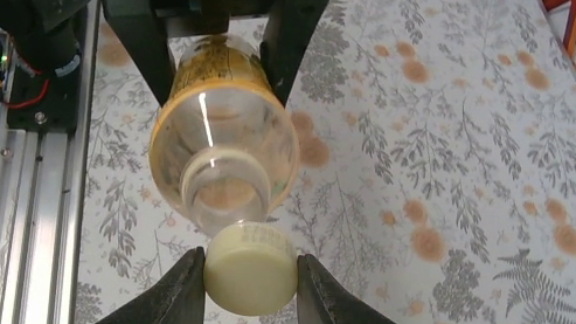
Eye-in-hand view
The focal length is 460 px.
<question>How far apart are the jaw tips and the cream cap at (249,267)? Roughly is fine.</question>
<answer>1 centimetre</answer>
